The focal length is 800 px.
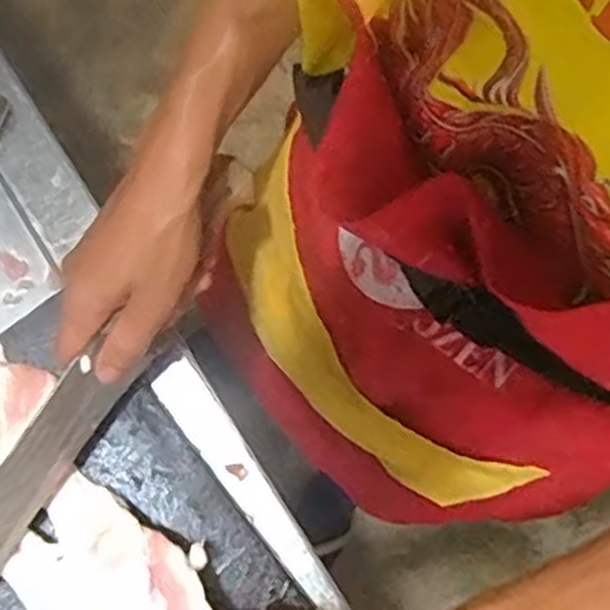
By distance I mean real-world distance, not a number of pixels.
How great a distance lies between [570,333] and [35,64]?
5.290ft

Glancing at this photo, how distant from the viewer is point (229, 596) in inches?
19.24

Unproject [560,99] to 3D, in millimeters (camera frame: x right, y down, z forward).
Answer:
(70, -59, 242)

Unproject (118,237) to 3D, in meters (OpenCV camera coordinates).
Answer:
(-0.106, -0.038, 0.434)

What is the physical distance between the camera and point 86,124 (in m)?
1.560

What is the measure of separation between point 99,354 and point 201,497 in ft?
0.386

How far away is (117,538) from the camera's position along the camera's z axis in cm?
46.0

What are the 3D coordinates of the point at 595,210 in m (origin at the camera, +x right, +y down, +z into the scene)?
(0.092, -0.032, 0.282)

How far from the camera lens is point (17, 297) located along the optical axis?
554 millimetres

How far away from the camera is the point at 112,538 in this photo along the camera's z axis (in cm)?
46.1

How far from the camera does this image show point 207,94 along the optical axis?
1.391ft

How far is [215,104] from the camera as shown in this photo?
0.425 m

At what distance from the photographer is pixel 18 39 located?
5.544ft

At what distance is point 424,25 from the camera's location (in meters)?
0.348
